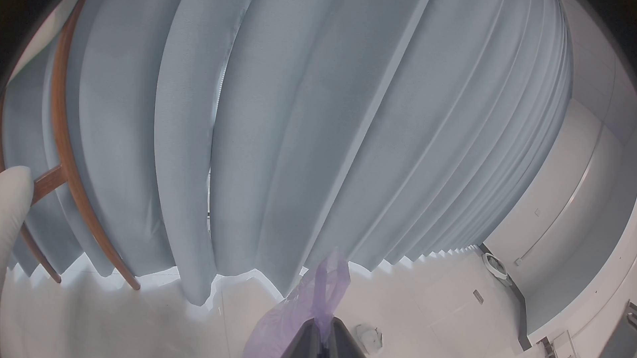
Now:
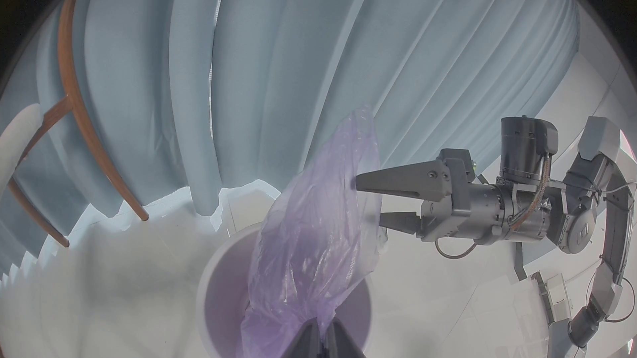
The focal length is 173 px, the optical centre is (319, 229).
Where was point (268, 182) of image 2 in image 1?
[265, 275]
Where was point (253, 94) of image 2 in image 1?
[253, 197]
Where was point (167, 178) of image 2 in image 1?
[163, 258]
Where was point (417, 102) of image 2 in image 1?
[423, 197]
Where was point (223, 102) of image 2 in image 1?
[221, 205]
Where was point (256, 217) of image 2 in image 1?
[248, 309]
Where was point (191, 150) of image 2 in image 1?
[183, 257]
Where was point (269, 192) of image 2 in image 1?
[266, 284]
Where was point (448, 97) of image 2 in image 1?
[453, 186]
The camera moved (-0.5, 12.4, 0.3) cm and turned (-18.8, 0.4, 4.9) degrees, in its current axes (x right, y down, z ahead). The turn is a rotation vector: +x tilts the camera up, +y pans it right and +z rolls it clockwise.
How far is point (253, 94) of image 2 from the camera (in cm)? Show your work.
Match in image 1: (253, 197)
Lens distortion: too large to triangulate
Depth ≈ 28.2 cm
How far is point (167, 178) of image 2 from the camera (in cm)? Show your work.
Match in image 1: (163, 258)
Lens distortion: too large to triangulate
Depth ≈ 35.8 cm
